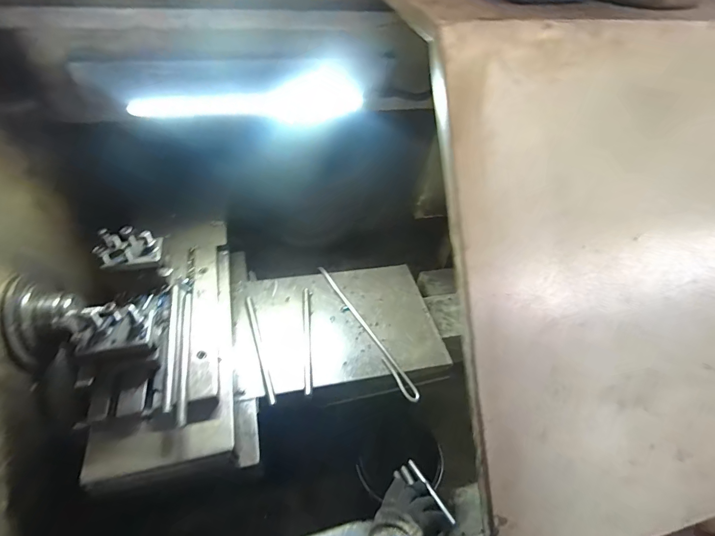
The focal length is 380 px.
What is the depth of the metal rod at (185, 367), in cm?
63.5
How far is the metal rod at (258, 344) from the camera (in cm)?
75.0
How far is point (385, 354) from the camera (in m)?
0.813
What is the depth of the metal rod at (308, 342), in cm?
77.5
